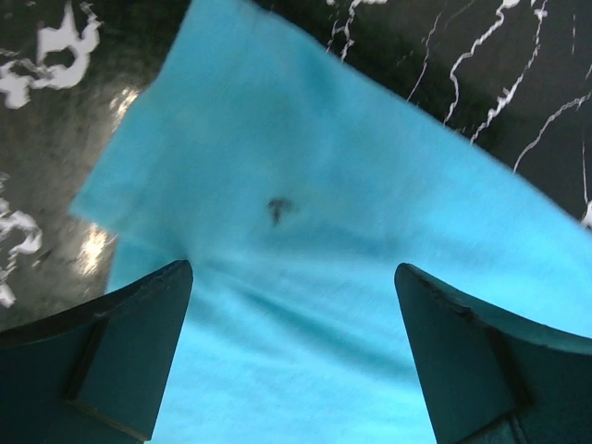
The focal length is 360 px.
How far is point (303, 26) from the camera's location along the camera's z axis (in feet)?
0.421

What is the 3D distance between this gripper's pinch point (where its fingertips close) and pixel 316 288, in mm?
28

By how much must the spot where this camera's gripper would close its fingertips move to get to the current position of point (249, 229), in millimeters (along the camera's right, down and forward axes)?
(-19, -17, 6)

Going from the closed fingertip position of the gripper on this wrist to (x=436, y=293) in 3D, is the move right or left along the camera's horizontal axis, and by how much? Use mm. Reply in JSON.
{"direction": "right", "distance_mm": 44}

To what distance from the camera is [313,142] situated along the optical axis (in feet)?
0.477

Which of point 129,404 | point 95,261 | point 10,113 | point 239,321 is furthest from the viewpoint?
point 239,321

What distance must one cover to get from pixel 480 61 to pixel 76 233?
0.177 m

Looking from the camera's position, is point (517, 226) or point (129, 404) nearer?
point (129, 404)

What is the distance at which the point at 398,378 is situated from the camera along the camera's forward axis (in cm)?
20.5

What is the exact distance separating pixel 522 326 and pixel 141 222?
0.443 feet

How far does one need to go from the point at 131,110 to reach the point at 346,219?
0.096 metres

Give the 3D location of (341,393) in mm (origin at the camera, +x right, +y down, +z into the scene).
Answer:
(25, 95, 203)

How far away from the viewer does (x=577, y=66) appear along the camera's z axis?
0.490 ft

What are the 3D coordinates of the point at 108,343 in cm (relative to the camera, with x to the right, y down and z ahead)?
(-4.5, 2.8, 8.5)

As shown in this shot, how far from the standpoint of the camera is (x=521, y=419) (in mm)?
69

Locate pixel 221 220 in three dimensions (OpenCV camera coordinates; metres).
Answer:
(-0.032, -0.002, 0.152)

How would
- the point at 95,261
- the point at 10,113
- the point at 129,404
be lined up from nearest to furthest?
the point at 129,404 < the point at 10,113 < the point at 95,261

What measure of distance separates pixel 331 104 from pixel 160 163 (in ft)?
0.230

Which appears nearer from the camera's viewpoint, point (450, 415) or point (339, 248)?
point (450, 415)

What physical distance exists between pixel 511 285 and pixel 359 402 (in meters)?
0.107

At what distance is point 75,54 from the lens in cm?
12.1

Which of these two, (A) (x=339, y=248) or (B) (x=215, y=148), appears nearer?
(B) (x=215, y=148)

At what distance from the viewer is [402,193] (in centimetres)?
16.0

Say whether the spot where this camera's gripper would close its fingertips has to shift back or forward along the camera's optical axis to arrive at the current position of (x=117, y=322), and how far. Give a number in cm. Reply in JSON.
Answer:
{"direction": "back", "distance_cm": 6.0}

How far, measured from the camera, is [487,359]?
0.080 meters

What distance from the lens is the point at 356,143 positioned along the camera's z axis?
0.486 ft

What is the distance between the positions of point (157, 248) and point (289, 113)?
3.09 inches
